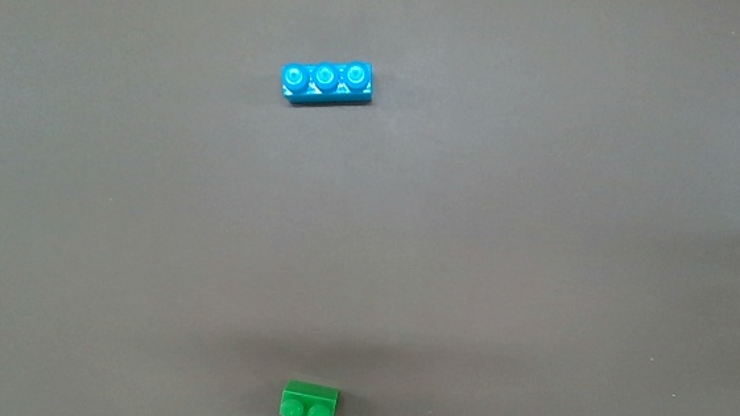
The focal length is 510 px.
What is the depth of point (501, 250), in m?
0.602
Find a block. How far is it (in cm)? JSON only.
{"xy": [323, 82], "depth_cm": 52.6}
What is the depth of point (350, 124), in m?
0.582
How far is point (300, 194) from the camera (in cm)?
59.3
